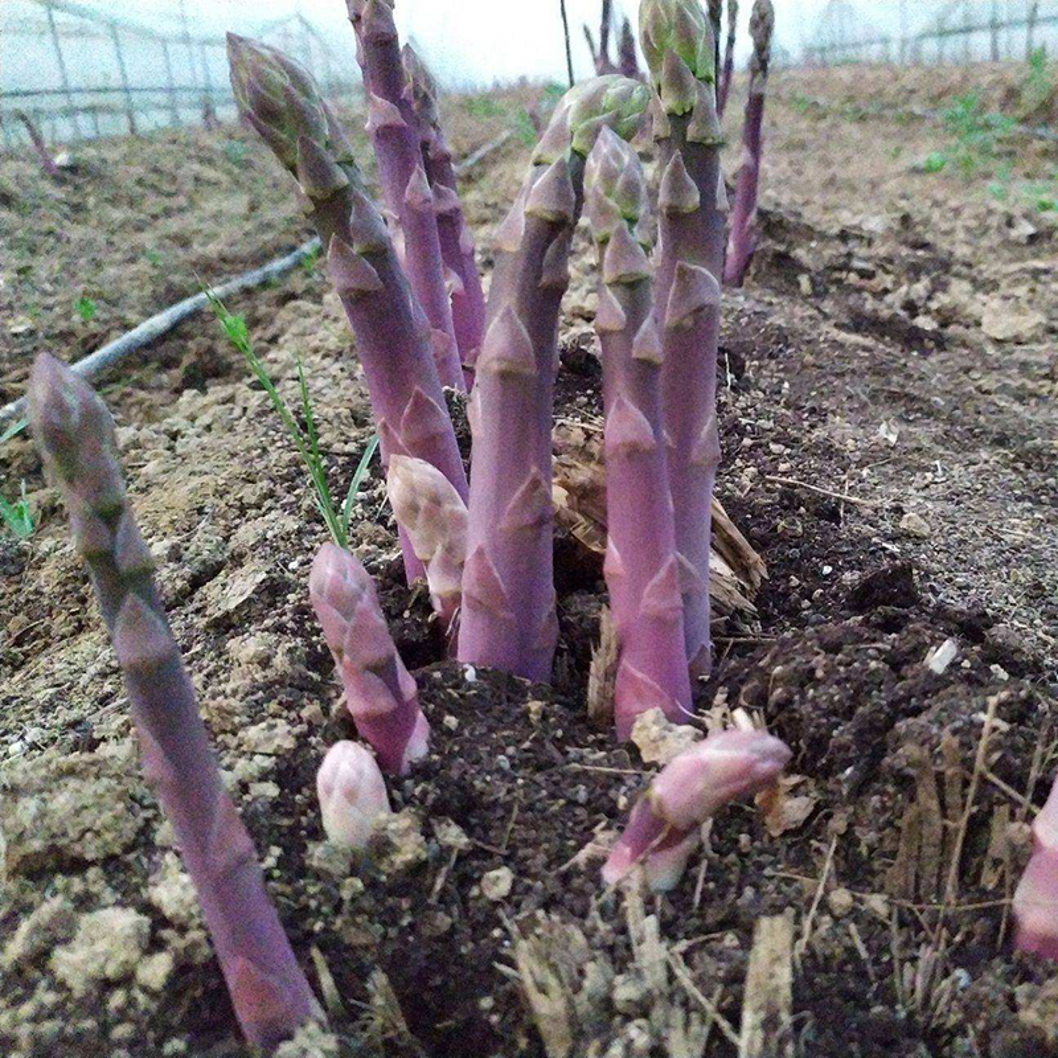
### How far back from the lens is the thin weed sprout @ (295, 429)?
About 20.5 inches from the camera.

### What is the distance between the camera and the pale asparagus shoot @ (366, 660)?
Roughly 16.1 inches from the viewpoint.

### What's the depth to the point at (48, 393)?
Around 12.9 inches.

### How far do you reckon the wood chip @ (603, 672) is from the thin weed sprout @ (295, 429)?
That's roughly 5.7 inches.

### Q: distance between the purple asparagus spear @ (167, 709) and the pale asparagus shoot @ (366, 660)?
Around 2.9 inches.

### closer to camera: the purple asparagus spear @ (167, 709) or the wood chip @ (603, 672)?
Looks like the purple asparagus spear.

